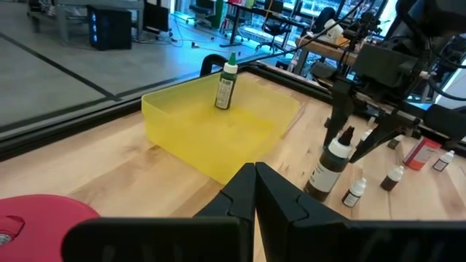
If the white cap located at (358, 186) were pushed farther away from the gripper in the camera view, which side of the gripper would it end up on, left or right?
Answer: right
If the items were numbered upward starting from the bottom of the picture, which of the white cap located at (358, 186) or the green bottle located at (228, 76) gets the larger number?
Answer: the green bottle
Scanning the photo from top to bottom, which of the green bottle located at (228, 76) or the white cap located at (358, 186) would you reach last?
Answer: the white cap
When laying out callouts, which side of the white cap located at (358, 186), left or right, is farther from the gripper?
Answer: right
